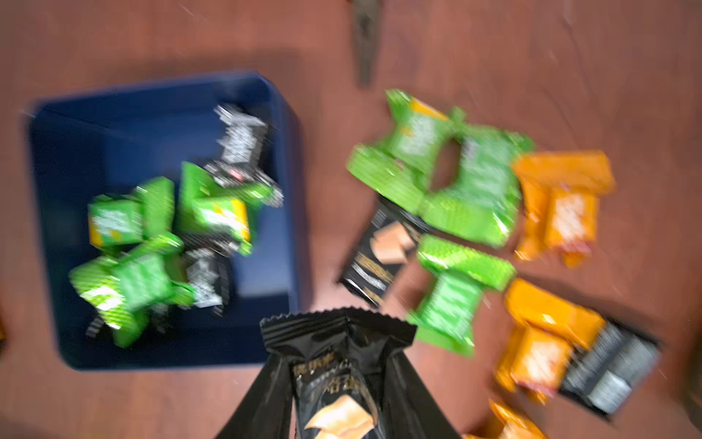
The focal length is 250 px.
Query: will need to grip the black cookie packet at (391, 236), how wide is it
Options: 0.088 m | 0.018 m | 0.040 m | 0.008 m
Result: 0.040 m
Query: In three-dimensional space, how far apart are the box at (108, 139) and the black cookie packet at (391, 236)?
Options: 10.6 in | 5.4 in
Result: 10.6 in
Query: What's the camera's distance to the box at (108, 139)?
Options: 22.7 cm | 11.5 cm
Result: 22.7 cm
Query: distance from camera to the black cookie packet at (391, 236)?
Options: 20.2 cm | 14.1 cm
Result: 20.2 cm
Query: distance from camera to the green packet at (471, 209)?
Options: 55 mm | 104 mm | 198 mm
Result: 198 mm
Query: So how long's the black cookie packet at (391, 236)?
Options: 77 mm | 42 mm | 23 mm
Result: 77 mm
